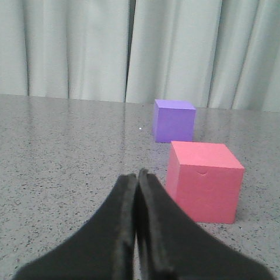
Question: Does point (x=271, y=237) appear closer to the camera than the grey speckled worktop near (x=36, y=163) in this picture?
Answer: yep

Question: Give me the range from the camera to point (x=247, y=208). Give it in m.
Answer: about 0.310 m

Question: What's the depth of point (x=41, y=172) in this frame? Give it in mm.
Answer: about 349 mm

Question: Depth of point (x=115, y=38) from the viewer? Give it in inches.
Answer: about 26.2 in

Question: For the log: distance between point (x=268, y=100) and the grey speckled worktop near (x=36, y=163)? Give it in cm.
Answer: about 61.9 cm

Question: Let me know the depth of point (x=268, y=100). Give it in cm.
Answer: about 75.2 cm

